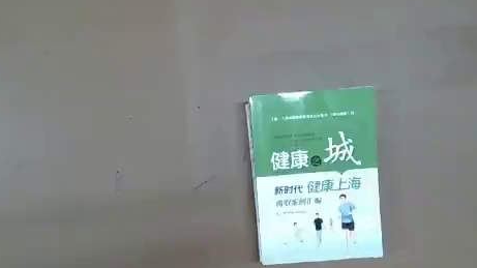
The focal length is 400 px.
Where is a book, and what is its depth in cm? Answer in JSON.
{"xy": [310, 139], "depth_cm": 55.7}
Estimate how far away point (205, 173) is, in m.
0.604
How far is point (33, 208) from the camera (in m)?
0.608
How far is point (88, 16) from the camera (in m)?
0.584
